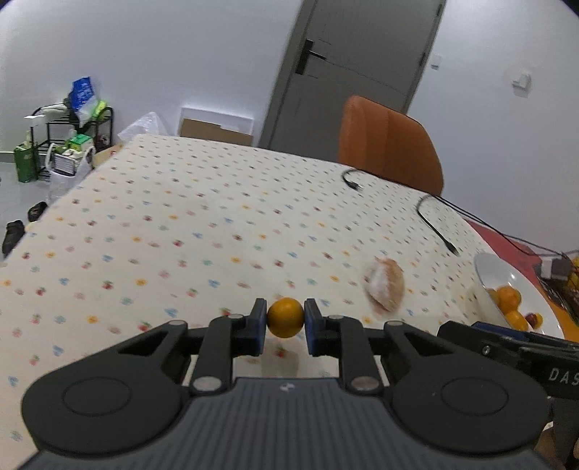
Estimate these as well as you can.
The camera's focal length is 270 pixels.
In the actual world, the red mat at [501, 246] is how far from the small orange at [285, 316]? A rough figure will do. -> 0.65 m
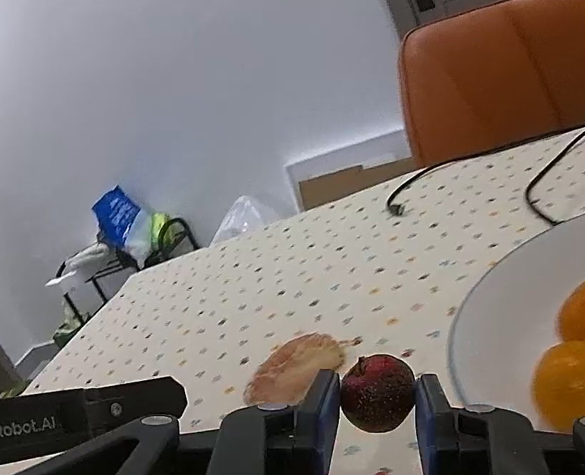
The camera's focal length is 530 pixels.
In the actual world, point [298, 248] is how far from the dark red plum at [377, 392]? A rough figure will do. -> 0.41 m
